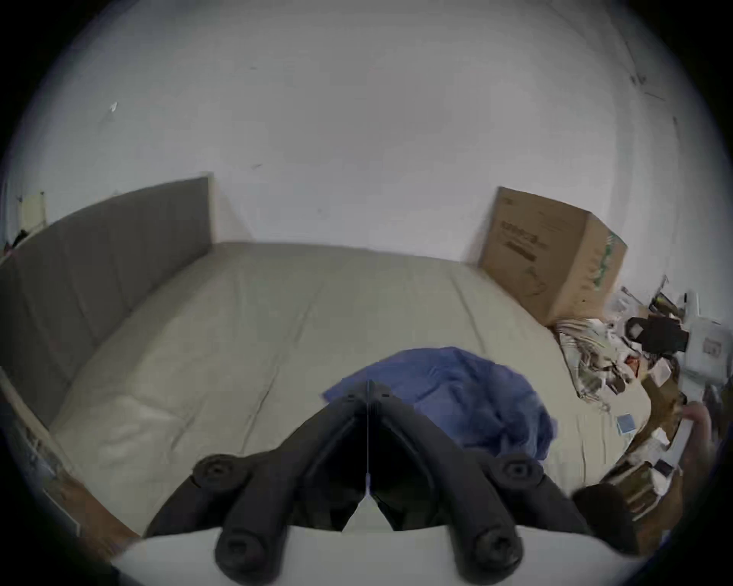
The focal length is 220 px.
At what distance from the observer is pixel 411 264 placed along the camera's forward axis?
3.397 ft

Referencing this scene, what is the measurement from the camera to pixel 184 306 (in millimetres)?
518

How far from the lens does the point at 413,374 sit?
0.425m

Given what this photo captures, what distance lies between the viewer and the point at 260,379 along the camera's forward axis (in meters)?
0.373

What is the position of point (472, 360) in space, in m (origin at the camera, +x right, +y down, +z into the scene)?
(0.247, 0.156, 0.454)

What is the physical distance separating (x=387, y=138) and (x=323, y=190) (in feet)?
1.304

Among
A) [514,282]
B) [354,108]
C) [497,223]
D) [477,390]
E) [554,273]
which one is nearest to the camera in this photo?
[477,390]

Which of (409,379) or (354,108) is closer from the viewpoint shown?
(409,379)

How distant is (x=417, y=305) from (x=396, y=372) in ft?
1.038

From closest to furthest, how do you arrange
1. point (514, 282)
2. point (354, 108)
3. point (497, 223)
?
point (354, 108) < point (514, 282) < point (497, 223)

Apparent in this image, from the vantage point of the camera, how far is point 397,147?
874 mm

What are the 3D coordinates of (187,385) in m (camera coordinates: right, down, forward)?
(-0.357, 0.183, 0.310)

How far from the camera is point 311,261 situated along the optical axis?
0.922 m

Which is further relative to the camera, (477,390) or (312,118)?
(312,118)

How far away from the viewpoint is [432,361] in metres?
0.455

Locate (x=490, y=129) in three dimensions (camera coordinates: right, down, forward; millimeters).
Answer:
(666, -885, 816)

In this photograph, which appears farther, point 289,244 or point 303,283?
point 289,244

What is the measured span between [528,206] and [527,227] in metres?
0.105

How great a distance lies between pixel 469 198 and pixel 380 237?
541 mm

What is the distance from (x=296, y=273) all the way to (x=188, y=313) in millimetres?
417

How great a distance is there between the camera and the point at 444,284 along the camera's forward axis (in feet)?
2.889

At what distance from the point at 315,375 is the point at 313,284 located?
0.397 m

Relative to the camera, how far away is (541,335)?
0.615m
